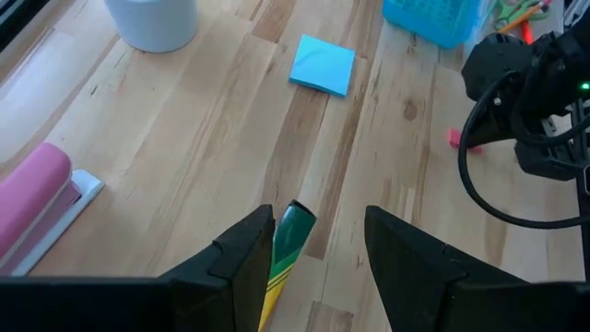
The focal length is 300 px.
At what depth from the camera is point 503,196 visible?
1.267 feet

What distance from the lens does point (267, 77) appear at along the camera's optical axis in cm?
38.3

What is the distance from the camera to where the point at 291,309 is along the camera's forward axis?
0.969 ft

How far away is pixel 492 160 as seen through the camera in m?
0.402

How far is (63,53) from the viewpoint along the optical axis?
341 mm

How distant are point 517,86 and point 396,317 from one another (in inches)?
11.94

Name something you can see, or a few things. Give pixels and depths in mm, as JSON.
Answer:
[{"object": "box", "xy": [288, 242], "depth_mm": 242}, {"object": "light blue notepad", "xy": [322, 64], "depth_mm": 397}]

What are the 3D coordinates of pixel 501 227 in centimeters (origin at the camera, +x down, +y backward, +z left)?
(7.3, -37.1, -25.7)

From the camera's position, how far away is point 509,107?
29.6 cm

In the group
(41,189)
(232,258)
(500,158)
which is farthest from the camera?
(500,158)

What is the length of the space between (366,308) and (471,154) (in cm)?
24.8

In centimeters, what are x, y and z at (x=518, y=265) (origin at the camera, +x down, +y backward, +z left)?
(11.6, -35.7, -26.8)

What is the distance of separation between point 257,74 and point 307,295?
26.9cm

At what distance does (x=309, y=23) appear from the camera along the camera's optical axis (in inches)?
16.90

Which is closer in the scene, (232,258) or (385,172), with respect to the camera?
(232,258)

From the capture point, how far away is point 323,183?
1.140 feet

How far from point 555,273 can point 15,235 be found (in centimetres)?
54.7

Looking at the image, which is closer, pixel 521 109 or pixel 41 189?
pixel 41 189
